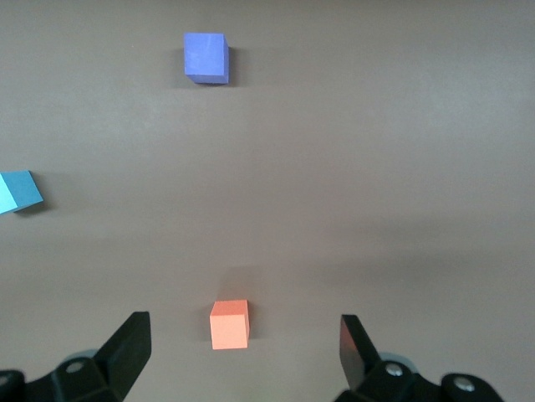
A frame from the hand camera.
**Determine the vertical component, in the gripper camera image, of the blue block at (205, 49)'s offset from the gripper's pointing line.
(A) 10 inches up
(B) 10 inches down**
A

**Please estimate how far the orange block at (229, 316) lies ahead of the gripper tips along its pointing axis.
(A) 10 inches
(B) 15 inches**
B

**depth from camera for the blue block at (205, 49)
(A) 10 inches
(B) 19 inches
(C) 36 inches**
B

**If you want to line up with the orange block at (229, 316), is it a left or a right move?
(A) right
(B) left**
B

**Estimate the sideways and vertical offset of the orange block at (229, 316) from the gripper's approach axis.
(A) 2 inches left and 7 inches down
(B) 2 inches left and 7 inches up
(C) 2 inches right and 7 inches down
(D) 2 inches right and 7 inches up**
A

